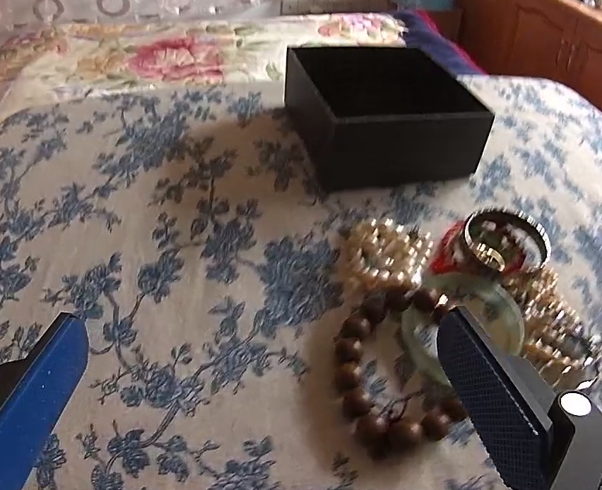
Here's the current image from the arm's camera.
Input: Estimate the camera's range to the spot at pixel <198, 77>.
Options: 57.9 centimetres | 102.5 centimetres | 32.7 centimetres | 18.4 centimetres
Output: 102.5 centimetres
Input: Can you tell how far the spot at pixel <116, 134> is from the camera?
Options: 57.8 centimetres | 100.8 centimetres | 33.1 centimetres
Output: 33.1 centimetres
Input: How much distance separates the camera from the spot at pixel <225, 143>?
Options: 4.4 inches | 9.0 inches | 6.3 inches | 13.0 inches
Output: 13.0 inches
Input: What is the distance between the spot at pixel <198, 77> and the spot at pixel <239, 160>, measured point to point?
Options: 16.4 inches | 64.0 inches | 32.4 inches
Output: 32.4 inches
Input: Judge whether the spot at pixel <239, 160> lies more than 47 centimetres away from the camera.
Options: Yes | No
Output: No
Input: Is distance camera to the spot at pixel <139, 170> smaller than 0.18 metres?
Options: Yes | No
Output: No
